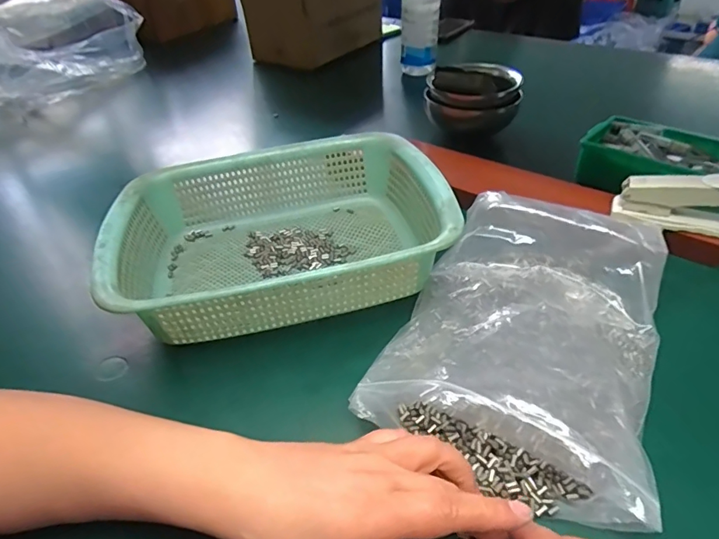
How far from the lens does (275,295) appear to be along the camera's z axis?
35.8 cm

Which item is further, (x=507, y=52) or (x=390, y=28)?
(x=507, y=52)

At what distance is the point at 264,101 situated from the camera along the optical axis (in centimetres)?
115.6

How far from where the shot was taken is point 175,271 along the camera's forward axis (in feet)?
1.53

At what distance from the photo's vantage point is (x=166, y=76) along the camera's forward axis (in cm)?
103.1

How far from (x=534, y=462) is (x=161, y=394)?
0.28 metres

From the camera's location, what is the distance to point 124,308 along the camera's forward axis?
32.5 cm

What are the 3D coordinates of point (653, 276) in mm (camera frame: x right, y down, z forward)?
(241, 6, 387)

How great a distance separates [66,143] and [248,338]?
86.3 cm

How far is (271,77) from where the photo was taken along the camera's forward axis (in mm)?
1094

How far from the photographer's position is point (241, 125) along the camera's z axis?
118.7cm

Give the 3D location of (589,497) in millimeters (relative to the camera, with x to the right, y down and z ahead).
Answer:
(137, 137, 281)

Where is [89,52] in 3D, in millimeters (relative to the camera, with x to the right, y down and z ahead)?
(-557, -448, 938)

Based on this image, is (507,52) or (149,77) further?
(507,52)

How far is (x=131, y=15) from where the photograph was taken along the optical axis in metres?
0.94

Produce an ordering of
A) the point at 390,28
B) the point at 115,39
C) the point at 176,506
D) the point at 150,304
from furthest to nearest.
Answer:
the point at 390,28 > the point at 115,39 > the point at 150,304 > the point at 176,506

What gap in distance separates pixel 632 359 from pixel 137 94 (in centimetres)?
107.2

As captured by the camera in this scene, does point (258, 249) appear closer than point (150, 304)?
No

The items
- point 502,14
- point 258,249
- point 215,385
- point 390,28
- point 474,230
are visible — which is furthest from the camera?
point 502,14

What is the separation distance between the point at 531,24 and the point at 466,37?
213mm

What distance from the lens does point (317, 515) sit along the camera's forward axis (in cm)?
22.9

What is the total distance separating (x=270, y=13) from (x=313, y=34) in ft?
0.34

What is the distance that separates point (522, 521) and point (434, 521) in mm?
46
